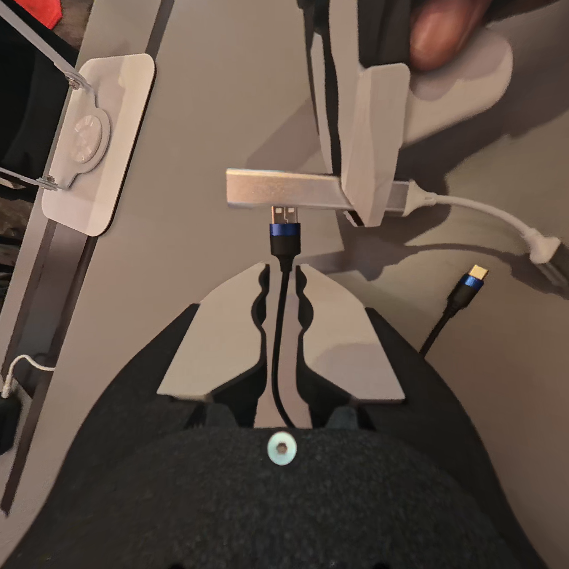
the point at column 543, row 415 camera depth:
12.9 cm.
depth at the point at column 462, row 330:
14.7 cm.
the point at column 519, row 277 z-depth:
13.8 cm.
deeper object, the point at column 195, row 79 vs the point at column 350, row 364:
The point at column 195, row 79.
